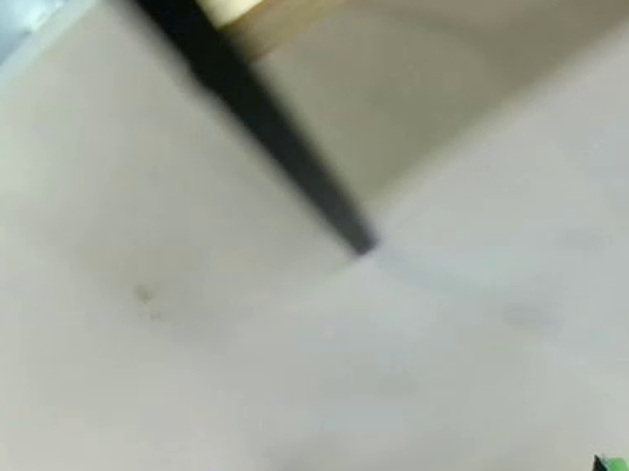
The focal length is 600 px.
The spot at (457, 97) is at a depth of 249 mm.
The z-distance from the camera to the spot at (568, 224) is 227 mm.
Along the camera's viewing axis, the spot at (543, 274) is 225 mm out.
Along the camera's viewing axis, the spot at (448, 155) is 244 mm out.
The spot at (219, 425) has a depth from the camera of 244 mm.
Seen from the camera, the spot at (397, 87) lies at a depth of 256 mm.
